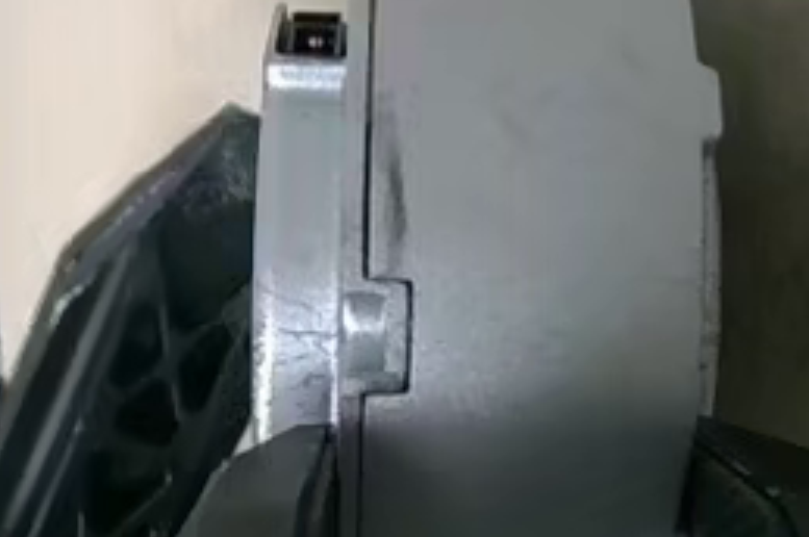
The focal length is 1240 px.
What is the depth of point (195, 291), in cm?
14.1
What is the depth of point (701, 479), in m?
0.087
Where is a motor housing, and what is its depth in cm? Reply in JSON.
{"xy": [510, 291], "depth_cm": 8.7}
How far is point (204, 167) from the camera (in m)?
0.136
